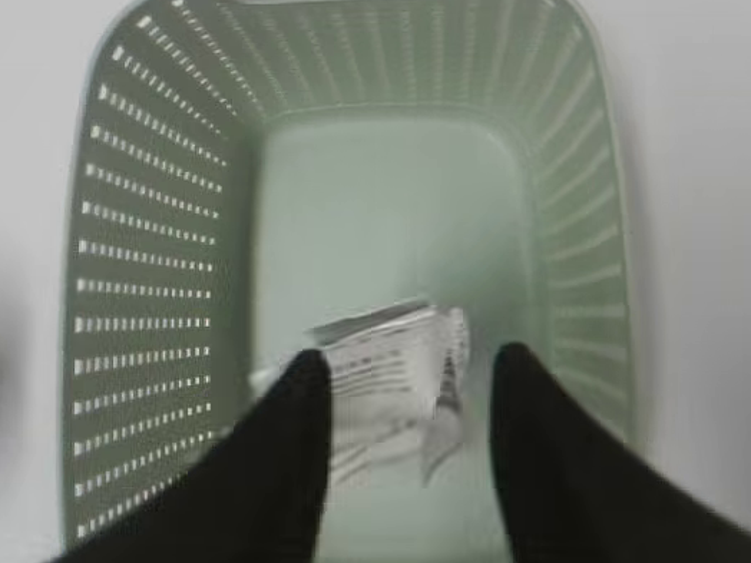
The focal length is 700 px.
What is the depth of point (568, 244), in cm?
24.5
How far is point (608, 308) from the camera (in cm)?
20.8
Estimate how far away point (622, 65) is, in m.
0.272
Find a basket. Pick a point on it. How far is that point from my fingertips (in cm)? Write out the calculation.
Where the fingertips would meet: at (413, 402), depth ≈ 12.1 cm
Basket: at (297, 164), depth ≈ 27.8 cm
Forward = object depth - fingertip depth = 27.8 - 12.1 = 15.7 cm
Right of the fingertips ≈ -4.7 cm
Down from the fingertips ≈ -6.2 cm
Straight-line distance = √(forward² + right² + down²) = √(15.7² + (-4.7)² + (-6.2)²) = 17.5 cm
